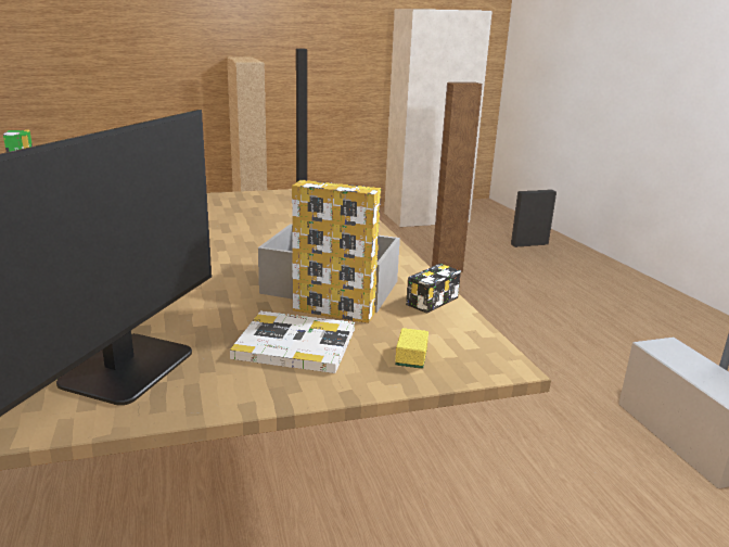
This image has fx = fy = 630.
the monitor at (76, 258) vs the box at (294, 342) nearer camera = The monitor.
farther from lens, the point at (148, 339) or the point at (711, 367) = The point at (711, 367).
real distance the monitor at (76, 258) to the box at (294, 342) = 0.5 meters.
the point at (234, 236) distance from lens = 1.9 meters.
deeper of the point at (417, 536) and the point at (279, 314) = The point at (417, 536).
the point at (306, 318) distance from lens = 1.4 meters.
